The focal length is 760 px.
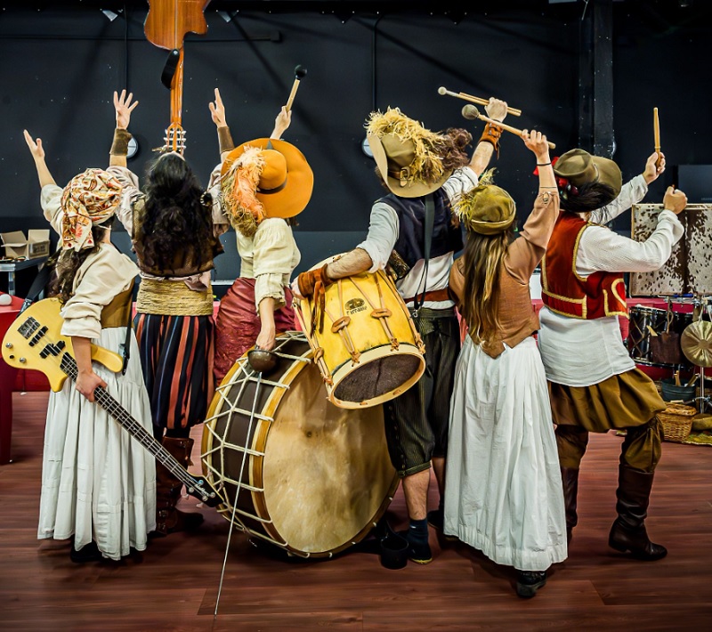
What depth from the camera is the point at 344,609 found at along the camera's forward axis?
8.68 ft

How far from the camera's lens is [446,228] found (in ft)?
9.61

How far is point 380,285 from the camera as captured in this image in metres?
2.73

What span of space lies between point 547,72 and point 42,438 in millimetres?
6242

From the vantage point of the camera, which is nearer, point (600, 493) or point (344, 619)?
point (344, 619)

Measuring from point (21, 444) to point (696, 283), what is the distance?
4082mm

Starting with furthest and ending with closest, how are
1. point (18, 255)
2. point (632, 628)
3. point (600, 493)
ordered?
1. point (18, 255)
2. point (600, 493)
3. point (632, 628)

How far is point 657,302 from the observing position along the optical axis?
5.78 meters

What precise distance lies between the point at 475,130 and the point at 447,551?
5.95m

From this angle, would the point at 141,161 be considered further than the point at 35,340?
Yes

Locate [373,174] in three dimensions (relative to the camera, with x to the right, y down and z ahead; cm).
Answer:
(19, -152, 817)

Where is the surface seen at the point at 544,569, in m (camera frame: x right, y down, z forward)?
(0.67, 0.90, 2.70)

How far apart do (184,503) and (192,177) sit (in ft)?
5.13

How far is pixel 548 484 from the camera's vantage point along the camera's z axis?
2740 millimetres

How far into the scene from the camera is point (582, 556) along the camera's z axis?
305 centimetres

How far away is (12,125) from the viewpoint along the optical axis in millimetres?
7934

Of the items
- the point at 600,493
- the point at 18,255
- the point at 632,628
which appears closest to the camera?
the point at 632,628

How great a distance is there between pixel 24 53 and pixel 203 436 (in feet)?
21.3

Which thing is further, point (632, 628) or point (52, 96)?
point (52, 96)

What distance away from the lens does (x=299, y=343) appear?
2945 mm

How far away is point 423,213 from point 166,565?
5.56 ft

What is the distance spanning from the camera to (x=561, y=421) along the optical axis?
9.63 ft

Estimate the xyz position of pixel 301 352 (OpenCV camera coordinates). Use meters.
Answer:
(-0.21, 0.14, 2.88)
